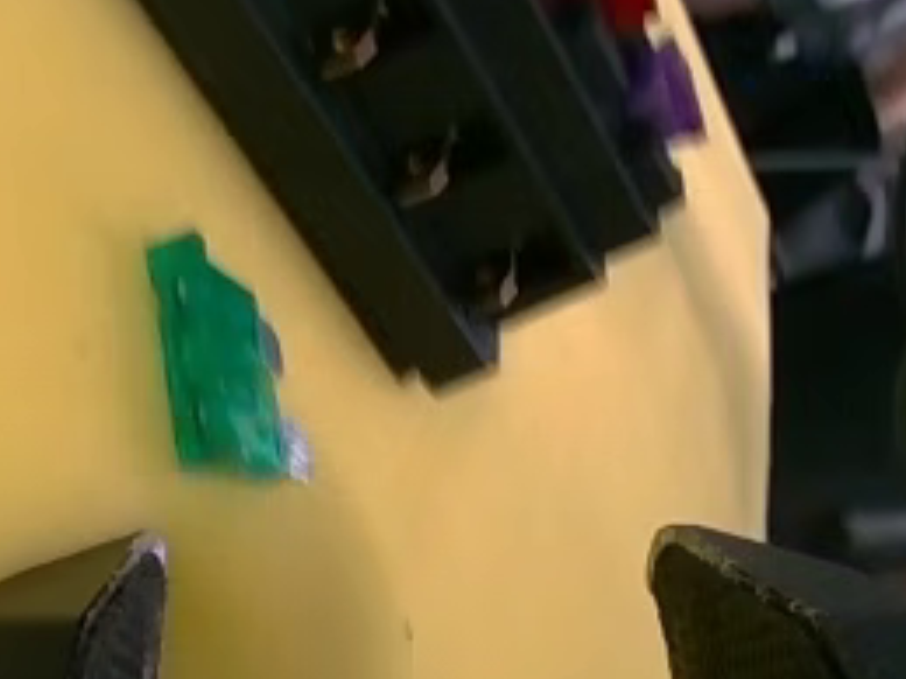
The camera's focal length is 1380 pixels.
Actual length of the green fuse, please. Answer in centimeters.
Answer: 2 cm
